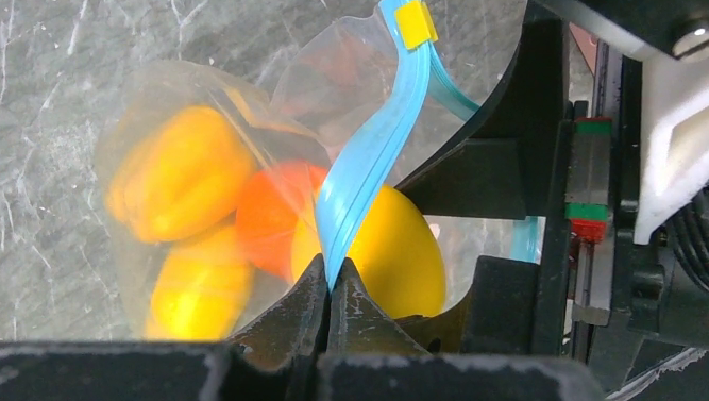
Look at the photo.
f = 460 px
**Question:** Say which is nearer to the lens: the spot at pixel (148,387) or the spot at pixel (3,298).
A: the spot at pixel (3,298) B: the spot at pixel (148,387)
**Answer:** B

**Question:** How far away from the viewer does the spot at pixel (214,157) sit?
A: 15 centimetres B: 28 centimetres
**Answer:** B

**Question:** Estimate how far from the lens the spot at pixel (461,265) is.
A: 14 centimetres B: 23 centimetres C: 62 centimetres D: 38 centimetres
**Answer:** D

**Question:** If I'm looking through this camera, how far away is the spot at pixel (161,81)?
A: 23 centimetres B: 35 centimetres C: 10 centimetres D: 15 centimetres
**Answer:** B

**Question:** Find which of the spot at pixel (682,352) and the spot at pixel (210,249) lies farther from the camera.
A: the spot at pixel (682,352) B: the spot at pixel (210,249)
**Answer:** A

